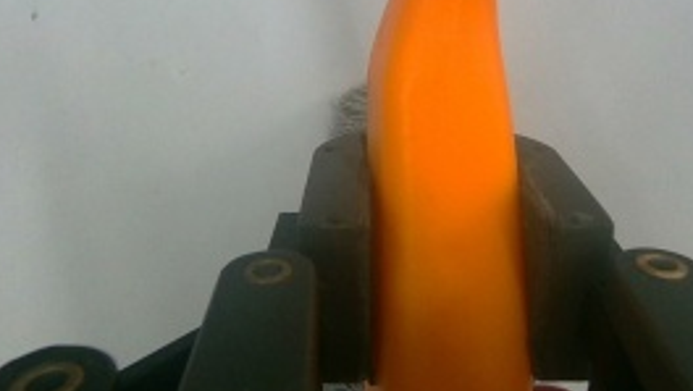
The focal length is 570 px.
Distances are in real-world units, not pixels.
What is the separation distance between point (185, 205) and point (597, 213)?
110 mm

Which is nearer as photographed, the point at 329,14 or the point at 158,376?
the point at 158,376

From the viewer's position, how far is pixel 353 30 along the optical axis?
0.538ft

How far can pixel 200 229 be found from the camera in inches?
6.00

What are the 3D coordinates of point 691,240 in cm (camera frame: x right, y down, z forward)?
(9.3, 1.2, 14.7)

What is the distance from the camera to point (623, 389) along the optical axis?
0.219ft

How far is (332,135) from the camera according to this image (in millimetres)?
156

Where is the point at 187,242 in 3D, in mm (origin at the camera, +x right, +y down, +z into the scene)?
(-41, 12, 152)

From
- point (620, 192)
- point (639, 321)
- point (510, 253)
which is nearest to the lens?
point (639, 321)

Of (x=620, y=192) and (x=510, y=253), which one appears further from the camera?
(x=620, y=192)

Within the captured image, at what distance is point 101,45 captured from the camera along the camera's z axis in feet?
0.542

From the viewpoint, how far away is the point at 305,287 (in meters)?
0.071

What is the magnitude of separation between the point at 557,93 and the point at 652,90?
0.091 ft

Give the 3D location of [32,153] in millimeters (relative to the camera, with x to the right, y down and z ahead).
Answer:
(-84, -11, 159)

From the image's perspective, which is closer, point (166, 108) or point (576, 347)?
point (576, 347)

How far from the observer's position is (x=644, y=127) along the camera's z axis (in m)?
0.155

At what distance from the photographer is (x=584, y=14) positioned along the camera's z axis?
0.163 m

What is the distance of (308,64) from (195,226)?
0.054 metres

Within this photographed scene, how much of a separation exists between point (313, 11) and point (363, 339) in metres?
0.114

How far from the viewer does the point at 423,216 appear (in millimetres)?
84

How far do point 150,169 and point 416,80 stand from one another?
94 mm

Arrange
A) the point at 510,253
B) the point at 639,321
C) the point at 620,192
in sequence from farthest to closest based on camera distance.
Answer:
the point at 620,192, the point at 510,253, the point at 639,321
